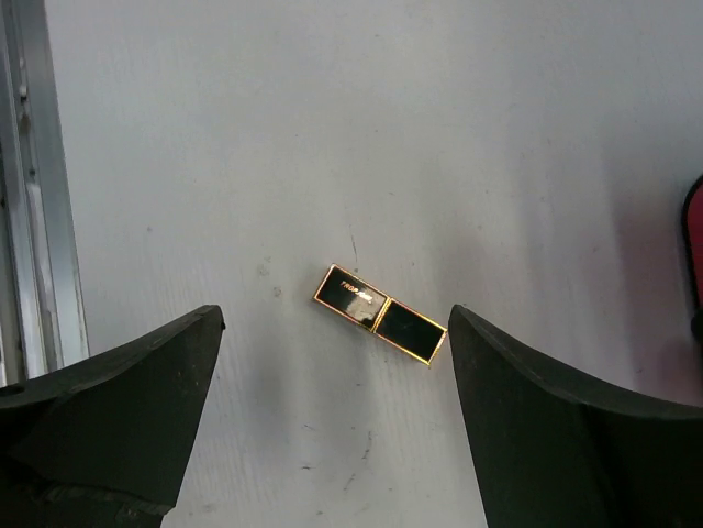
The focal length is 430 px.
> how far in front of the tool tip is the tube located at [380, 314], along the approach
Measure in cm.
4.8
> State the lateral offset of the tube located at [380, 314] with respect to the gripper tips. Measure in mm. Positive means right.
22
